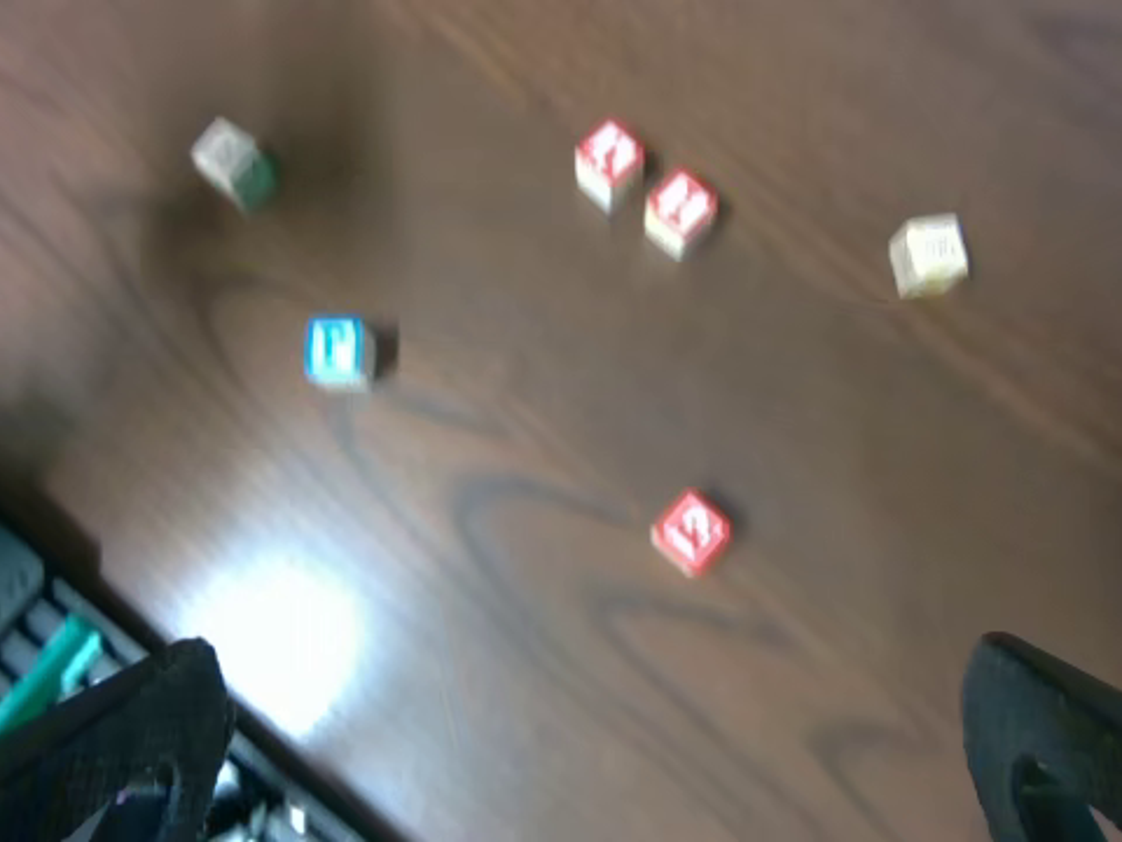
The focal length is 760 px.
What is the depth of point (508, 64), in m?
0.493
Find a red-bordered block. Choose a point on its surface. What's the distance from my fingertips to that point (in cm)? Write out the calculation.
Where the fingertips would meet: at (580, 696), depth ≈ 9.5 cm
Red-bordered block: at (613, 153), depth ≈ 44.3 cm
Forward = object depth - fingertip depth = 44.3 - 9.5 = 34.8 cm
Right of the fingertips ≈ 1.9 cm
Down from the fingertips ≈ -18.9 cm
Total distance = sqrt(forward^2 + right^2 + down^2) = sqrt(34.8^2 + 1.9^2 + (-18.9)^2) = 39.6 cm
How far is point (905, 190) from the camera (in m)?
0.468
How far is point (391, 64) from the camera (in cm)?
49.5
